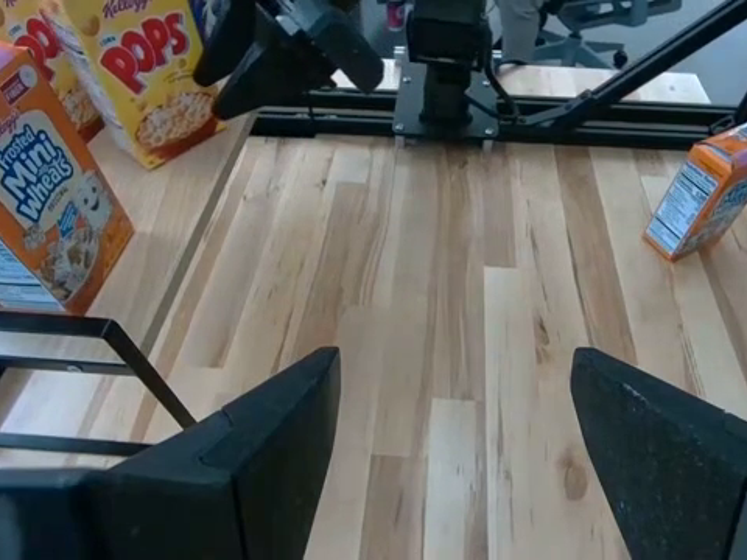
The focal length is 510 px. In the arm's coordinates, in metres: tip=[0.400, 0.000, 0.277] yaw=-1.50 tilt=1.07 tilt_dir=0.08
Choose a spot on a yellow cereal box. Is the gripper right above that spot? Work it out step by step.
Yellow cereal box: pixel (131, 45)
Going straight down, the gripper lands: below the picture
Gap right in the picture ≈ -0.191 m
Gap up in the picture ≈ 0.260 m
Picture right, in the arm's axes = (cos(yaw), sin(yaw)) = (cos(-1.50), sin(-1.50)) = (0.071, -0.997)
Picture up, in the arm's axes = (-sin(yaw), cos(yaw)) = (0.997, 0.071)
Move = gap right * picture right + gap up * picture up = -0.191 * (0.071, -0.997) + 0.260 * (0.997, 0.071) = (0.246, 0.209) m
Target = tip + move = (0.400, 0.000) + (0.246, 0.209) = (0.646, 0.209) m
Distance to move = sqrt(0.246^2 + 0.209^2) = 0.323 m
Lined up (within 0.02 m)? 0.323 >= 0.02, so no
